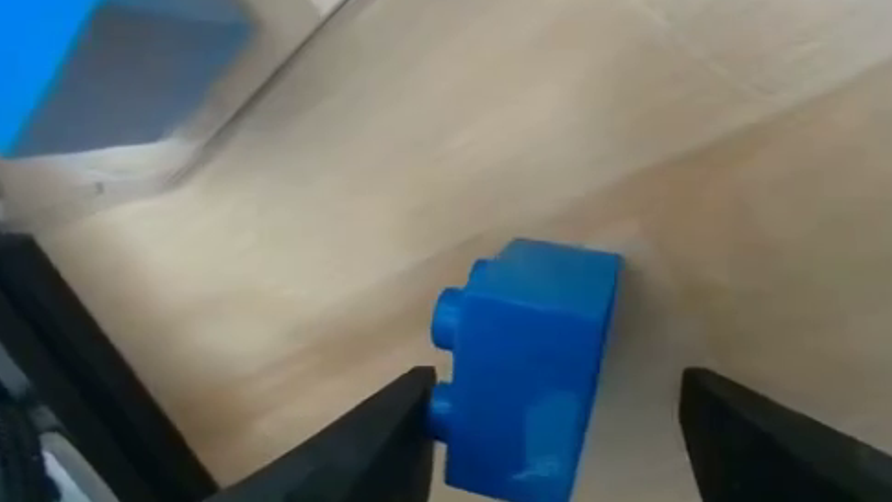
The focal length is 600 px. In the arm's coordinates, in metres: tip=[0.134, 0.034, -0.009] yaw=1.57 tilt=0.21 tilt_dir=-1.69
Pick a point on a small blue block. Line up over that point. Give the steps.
Small blue block: at (534, 394)
Going straight down, the gripper lands at: (556, 402)
Gap right in the image ≈ 0.000 m
Gap up in the image ≈ 0.015 m
Image right, in the arm's axes = (cos(yaw), sin(yaw)) = (cos(1.57), sin(1.57)) = (0.001, 1.000)
Image up, in the arm's axes = (-sin(yaw), cos(yaw)) = (-1.000, 0.001)
Move = gap right * image right + gap up * image up = 0.000 * (0.001, 1.000) + 0.015 * (-1.000, 0.001) = (-0.015, 0.000) m
New position = tip + move = (0.134, 0.034) + (-0.015, 0.000) = (0.119, 0.034) m
Length of the move = sqrt((-0.015)^2 + 0.000^2) = 0.015 m
Lined up before the move (within 0.02 m)? 0.015 < 0.02, so yes
